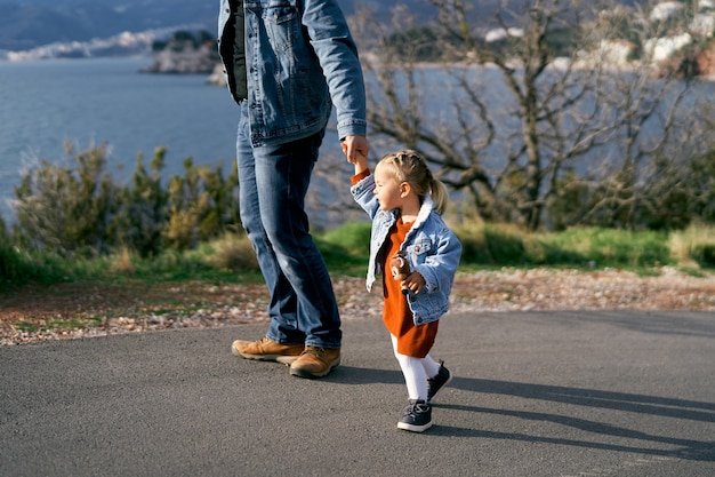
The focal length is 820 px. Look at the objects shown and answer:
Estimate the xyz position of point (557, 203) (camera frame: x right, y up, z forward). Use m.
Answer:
(4.34, 0.77, 17.81)

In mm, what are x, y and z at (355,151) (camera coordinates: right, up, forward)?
(-8, 397, 3766)

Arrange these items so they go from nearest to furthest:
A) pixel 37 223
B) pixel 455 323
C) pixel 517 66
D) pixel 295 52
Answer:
1. pixel 295 52
2. pixel 455 323
3. pixel 37 223
4. pixel 517 66

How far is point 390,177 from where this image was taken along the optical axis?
12.0 feet

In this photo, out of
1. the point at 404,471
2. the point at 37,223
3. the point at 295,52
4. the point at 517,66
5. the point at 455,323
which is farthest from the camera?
the point at 517,66

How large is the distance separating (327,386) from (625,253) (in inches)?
265

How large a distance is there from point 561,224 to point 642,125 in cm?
265

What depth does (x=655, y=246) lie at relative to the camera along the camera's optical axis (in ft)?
33.9

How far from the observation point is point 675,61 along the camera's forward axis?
15945 mm

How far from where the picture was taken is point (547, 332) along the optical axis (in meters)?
5.56

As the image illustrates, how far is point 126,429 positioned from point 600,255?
7500 mm

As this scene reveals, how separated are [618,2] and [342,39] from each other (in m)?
13.1

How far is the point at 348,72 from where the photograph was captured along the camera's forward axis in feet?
12.5

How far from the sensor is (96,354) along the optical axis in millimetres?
4422

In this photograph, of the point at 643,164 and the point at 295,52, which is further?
the point at 643,164

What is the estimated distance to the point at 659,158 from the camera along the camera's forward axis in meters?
16.9

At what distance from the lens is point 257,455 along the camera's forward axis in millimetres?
3340

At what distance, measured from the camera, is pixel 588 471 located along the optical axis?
11.2ft

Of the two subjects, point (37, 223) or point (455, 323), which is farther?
point (37, 223)

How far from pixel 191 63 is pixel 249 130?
2373 inches

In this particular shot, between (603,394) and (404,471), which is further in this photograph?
(603,394)

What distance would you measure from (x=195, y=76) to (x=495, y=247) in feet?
207

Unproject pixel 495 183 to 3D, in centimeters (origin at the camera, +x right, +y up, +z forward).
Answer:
(299, 119, 1788)
